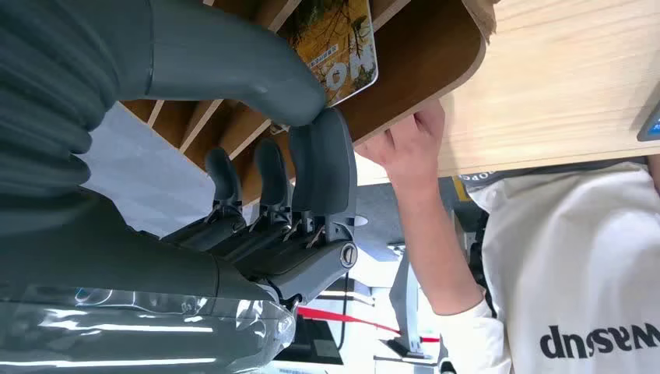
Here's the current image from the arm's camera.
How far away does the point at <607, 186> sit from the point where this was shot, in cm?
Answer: 67.6 centimetres.
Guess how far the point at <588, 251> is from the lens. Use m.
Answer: 0.651 metres.
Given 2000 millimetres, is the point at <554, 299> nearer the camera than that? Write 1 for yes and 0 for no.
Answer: 1
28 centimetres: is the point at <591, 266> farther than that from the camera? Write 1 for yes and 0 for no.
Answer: 1
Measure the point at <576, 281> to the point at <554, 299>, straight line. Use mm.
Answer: 52 millimetres.
